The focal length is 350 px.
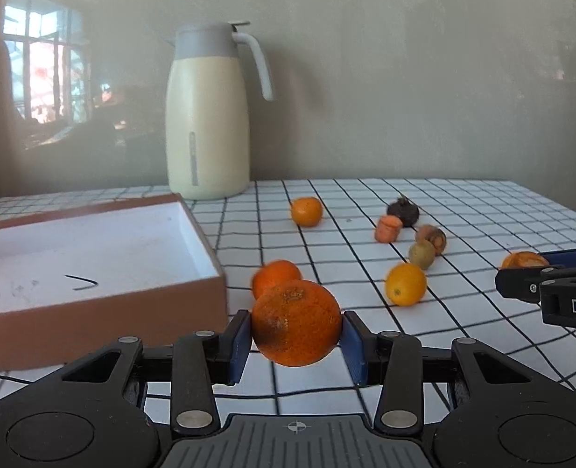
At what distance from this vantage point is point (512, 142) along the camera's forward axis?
2.236ft

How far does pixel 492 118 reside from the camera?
657 mm

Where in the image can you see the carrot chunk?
(523, 260)

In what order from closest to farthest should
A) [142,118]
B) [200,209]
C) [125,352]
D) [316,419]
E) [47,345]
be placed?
[316,419] < [125,352] < [47,345] < [200,209] < [142,118]

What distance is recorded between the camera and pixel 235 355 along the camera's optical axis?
10.2 centimetres

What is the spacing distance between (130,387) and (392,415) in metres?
0.06

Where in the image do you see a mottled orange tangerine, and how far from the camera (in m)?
[296, 318], 0.128 m

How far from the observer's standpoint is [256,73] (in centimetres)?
57.9

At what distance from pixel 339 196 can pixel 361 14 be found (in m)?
0.36

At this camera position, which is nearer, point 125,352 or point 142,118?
point 125,352

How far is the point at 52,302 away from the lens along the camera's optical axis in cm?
25.3

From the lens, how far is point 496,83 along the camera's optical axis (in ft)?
2.06

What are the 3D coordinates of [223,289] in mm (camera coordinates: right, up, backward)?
(-42, -37, -224)

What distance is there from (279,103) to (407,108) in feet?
0.83

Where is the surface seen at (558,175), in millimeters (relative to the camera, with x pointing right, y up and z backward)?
(731, 161, -726)

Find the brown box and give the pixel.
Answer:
[78, 323]

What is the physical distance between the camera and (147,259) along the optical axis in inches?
13.16

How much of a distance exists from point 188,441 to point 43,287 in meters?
0.31

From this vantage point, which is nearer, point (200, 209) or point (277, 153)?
point (200, 209)

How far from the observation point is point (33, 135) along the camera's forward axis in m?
0.57
